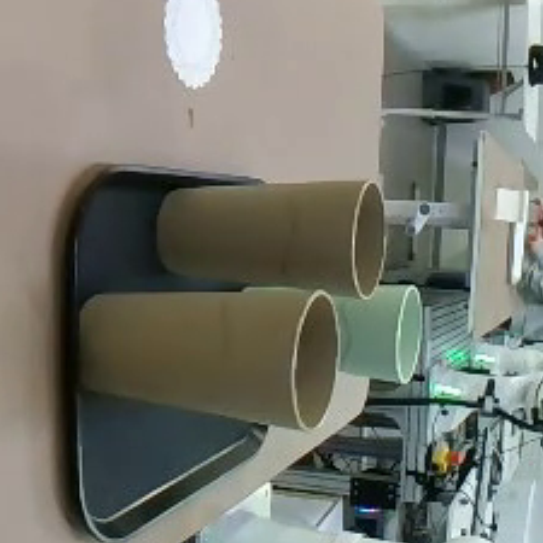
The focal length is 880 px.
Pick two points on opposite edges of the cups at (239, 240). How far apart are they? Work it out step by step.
Physical size ≈ 17.0 cm
Opposite edges: (158, 240), (384, 240)
Size in pixels = 384 - 158 = 226 px
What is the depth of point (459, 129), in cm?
523.1
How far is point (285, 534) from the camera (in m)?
1.143
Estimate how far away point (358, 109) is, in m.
1.087
